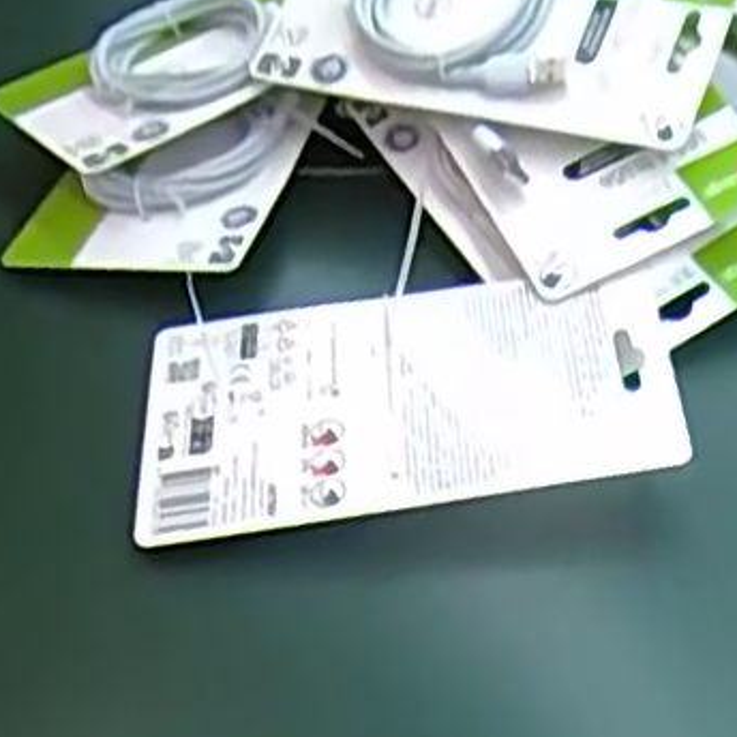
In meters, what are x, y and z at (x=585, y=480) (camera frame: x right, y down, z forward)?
(0.070, 0.036, 0.429)

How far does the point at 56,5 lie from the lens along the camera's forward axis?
1.03 metres

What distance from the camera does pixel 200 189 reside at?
549mm

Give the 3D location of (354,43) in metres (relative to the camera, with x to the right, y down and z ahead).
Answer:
(-0.005, -0.127, 0.541)

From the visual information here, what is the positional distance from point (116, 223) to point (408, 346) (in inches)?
5.81

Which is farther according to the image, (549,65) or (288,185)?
(288,185)

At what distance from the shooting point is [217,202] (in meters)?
0.55

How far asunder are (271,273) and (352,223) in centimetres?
4.9

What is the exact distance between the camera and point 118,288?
543mm

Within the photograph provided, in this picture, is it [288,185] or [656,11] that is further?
[288,185]

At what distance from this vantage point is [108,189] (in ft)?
1.82

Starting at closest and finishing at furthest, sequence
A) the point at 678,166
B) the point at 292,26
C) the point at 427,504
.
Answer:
the point at 427,504 → the point at 678,166 → the point at 292,26

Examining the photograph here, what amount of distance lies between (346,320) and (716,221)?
13.8cm

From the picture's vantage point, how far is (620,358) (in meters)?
0.45

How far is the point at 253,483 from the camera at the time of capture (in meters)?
0.45

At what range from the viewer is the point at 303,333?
1.613ft

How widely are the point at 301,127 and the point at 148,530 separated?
200mm

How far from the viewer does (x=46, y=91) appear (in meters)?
0.60

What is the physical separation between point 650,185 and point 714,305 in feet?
0.16

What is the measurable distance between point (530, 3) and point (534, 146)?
0.06 metres

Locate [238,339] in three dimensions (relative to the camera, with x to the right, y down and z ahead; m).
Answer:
(-0.046, -0.010, 0.500)

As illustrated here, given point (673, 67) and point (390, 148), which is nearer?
point (673, 67)

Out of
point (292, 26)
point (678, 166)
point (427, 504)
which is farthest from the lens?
point (292, 26)
